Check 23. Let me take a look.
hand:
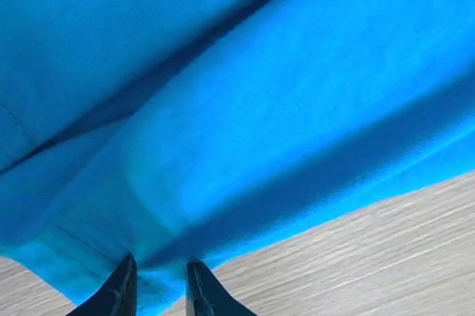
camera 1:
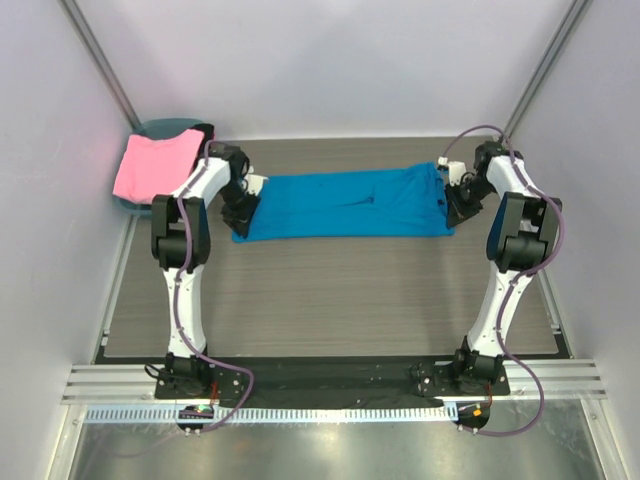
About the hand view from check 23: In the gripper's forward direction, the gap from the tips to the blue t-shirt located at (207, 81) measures 1.1 cm.
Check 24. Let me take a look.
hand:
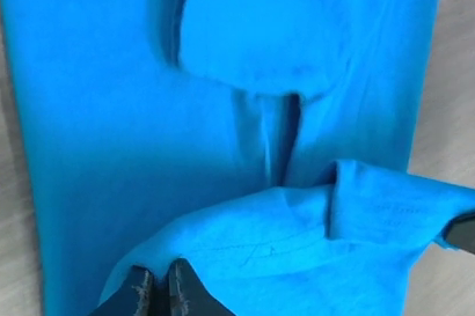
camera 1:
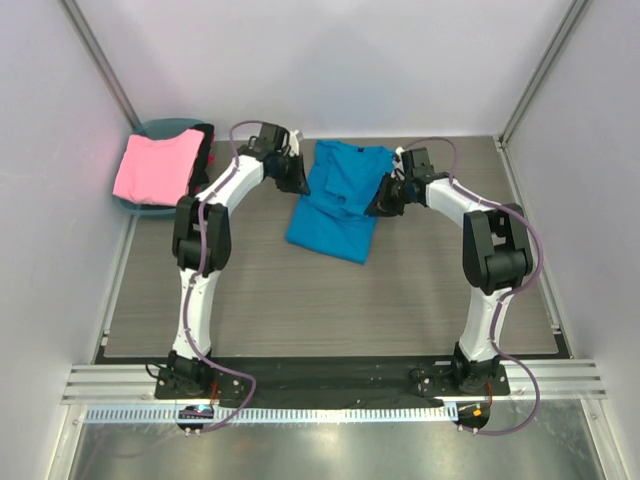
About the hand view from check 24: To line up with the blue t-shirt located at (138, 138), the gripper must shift left.
